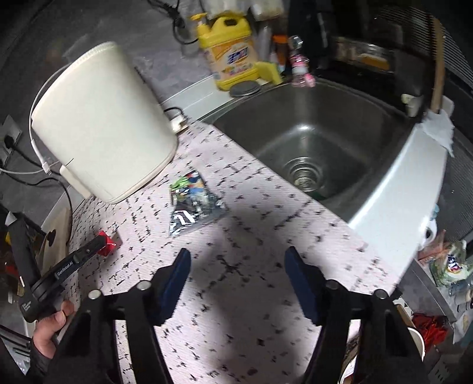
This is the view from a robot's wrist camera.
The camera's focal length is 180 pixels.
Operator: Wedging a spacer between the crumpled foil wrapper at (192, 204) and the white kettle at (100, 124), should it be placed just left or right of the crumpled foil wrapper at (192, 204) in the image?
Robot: left
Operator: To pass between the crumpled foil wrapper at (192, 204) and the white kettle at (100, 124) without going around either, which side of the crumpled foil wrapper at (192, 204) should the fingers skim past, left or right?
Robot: left
